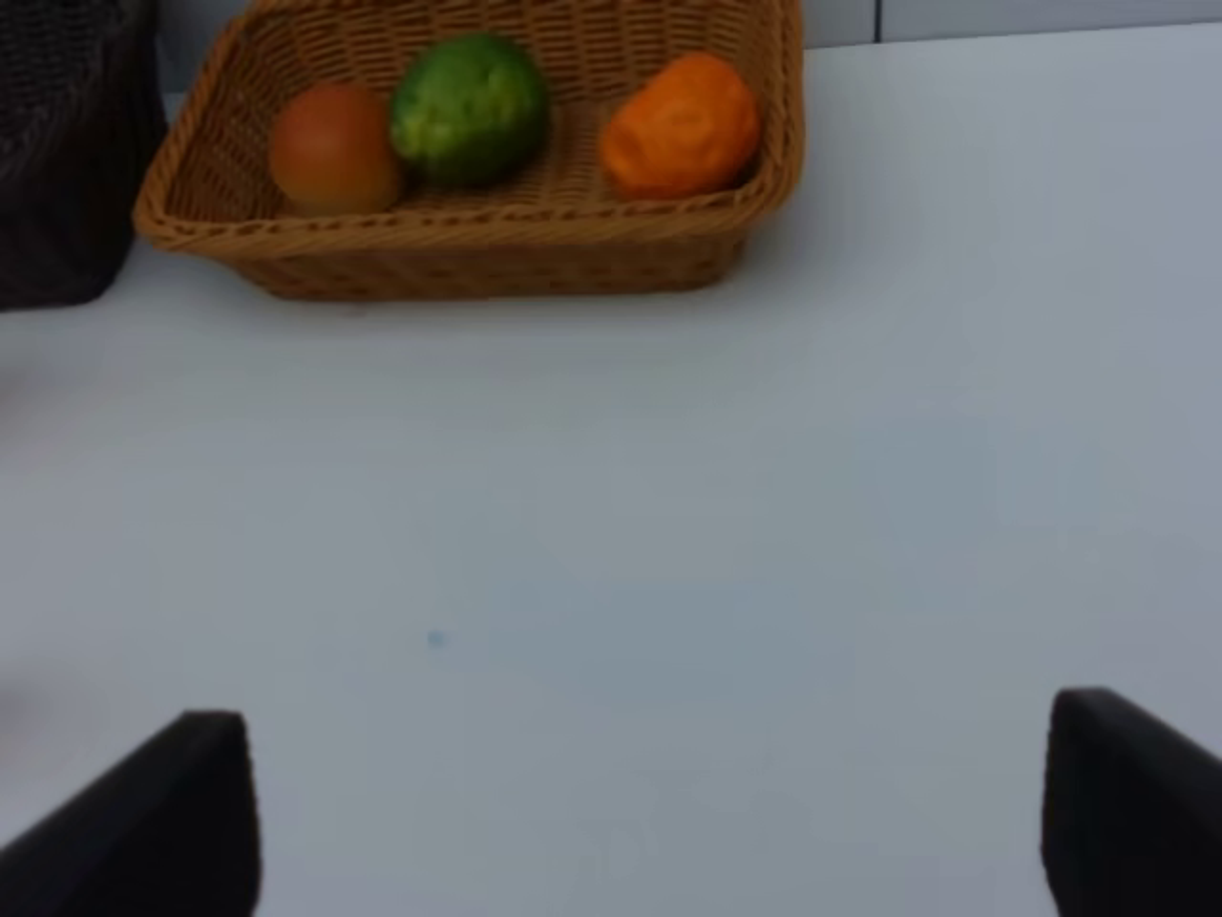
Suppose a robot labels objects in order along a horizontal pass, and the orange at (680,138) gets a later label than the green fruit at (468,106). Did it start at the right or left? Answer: left
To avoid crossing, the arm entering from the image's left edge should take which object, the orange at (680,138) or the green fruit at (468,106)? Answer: the green fruit
